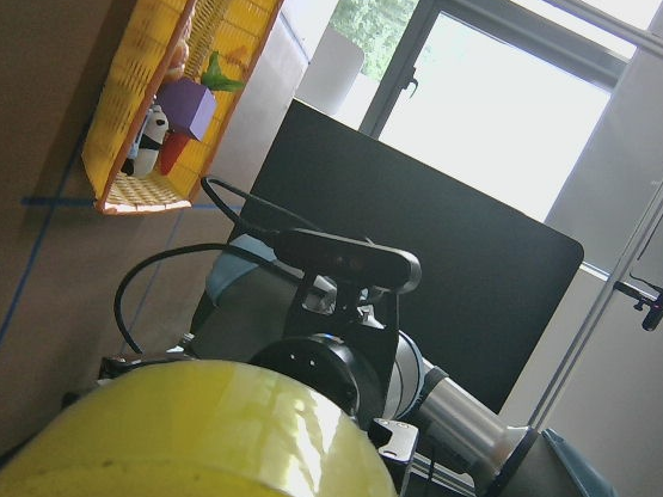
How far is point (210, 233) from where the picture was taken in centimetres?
130.6

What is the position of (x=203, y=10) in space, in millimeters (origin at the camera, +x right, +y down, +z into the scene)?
(-173, -323, 761)

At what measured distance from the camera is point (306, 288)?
0.367 meters

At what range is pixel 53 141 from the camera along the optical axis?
0.602m

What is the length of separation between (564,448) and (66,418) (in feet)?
2.132

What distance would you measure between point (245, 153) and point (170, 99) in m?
0.546

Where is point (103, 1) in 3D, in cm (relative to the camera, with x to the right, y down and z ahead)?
(-23.2, -25.1, 57.1)

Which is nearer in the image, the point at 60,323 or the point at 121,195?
the point at 121,195

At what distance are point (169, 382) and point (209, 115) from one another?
2.336 ft

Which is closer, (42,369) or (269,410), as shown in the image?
(269,410)

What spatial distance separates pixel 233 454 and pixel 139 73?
0.595m

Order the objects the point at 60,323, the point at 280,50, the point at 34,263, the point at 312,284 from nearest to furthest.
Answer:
the point at 312,284
the point at 34,263
the point at 60,323
the point at 280,50

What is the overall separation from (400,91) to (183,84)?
2.225 m

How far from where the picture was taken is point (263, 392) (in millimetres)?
122

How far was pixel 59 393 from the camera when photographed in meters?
0.922

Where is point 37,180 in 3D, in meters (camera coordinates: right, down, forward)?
(-0.320, -0.073, 0.610)

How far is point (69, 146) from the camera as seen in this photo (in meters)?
0.633

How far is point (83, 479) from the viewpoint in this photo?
8.8 centimetres

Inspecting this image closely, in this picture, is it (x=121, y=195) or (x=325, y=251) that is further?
(x=121, y=195)

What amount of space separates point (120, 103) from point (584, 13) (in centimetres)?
116.4

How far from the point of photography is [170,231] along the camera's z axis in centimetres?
105.8

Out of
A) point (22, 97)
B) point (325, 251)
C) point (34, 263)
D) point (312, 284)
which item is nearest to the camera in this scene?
point (325, 251)

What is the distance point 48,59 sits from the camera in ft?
1.756
